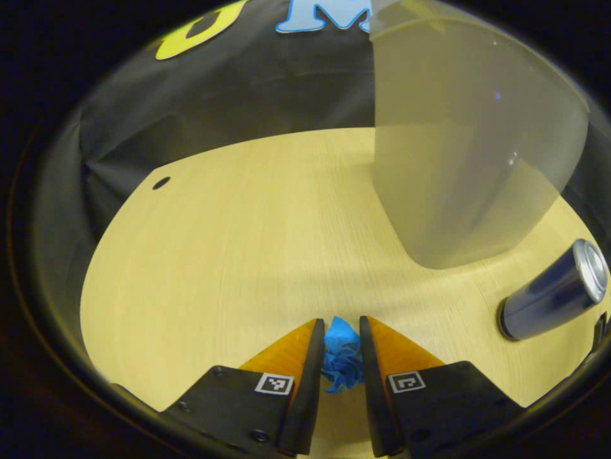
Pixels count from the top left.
Depth reading at the spot at pixel (x=347, y=114), in cm? Answer: 46.8 centimeters
How much distance separates the camera from the spot at pixel (x=206, y=247), in cm? Answer: 26.3 centimeters
How far away from the viewer does the spot at pixel (x=316, y=119) sit, in cm? Answer: 48.5 centimeters
For the spot at pixel (x=215, y=159) and the spot at pixel (x=225, y=271), how much farther from the camera is the first, in cm? Answer: 25.5 centimeters
Would the spot at pixel (x=357, y=106) be more than 20 centimeters from the camera in this shot? Return a boolean. Answer: true
Judge whether the spot at pixel (x=244, y=167) lies more than 80 centimeters away from the camera. Return a boolean. Answer: false
